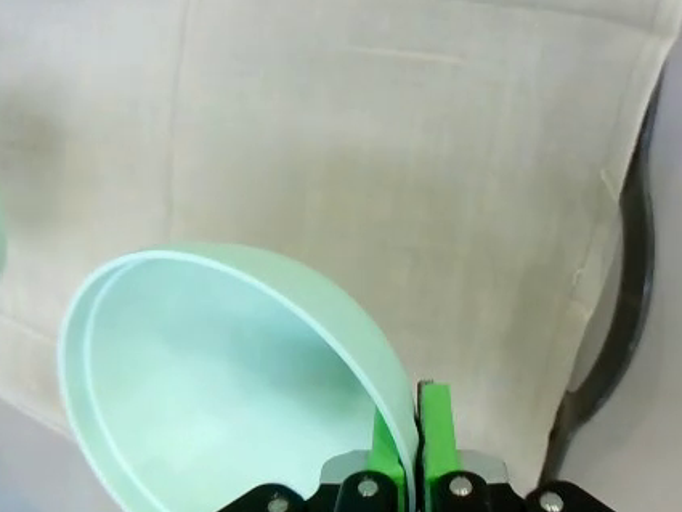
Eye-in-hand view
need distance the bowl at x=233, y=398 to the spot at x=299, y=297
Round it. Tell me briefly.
0.07 meters or so.
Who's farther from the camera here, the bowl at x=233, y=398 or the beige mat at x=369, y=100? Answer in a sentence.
The beige mat, it's more distant.
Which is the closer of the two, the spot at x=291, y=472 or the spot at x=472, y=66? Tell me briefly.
The spot at x=291, y=472, it seems.
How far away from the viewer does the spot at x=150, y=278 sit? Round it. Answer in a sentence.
I'd say 0.16 meters.
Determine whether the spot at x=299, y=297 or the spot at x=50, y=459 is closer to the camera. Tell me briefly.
The spot at x=299, y=297, I think.
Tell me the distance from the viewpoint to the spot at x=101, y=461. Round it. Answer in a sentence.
The spot at x=101, y=461 sits about 0.17 meters away.
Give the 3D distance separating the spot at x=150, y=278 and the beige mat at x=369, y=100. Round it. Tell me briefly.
Straight line: 0.12 meters.
